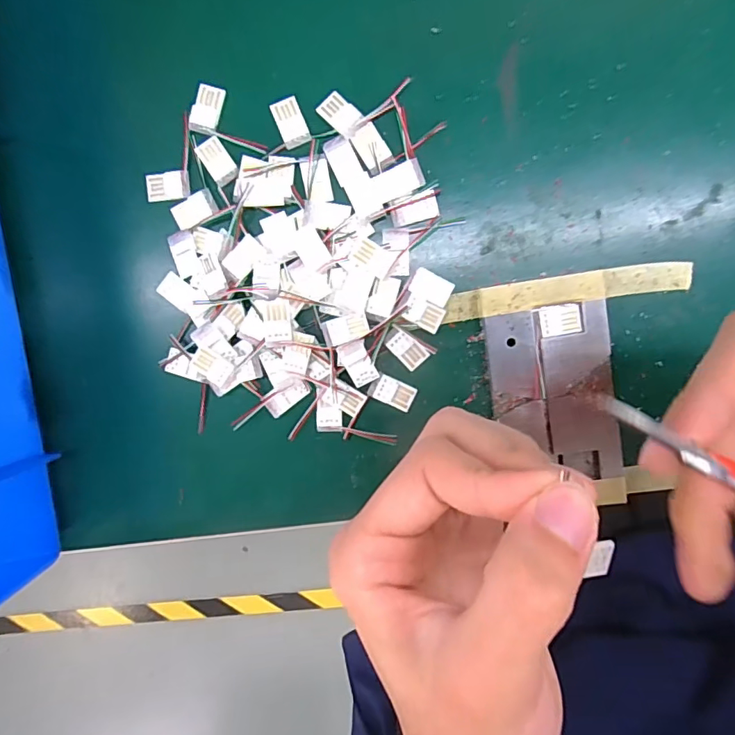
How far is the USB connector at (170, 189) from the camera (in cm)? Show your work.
Opposite edges: (146, 189), (189, 183)
Physical size ≈ 1.9 cm
Size in the image = √((189 − 146)² + (189 − 183)²) = 43 px
Focal length ≈ 500 px
Depth = focal length × physical size / size in the image = 500 × 1.9 / 43 = 22.1 cm
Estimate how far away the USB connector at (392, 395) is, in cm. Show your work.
Opposite edges: (371, 384), (413, 403)
Physical size ≈ 2.0 cm
Size in the image = √((413 − 371)² + (403 − 384)²) = 46 px
Depth = focal length × physical size / size in the image = 500 × 2.0 / 46 = 21.7 cm
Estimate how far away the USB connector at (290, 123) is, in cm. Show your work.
Opposite edges: (281, 100), (300, 146)
Physical size ≈ 2.1 cm
Size in the image = √((300 − 281)² + (146 − 100)²) = 50 px
Depth = focal length × physical size / size in the image = 500 × 2.1 / 50 = 21.0 cm
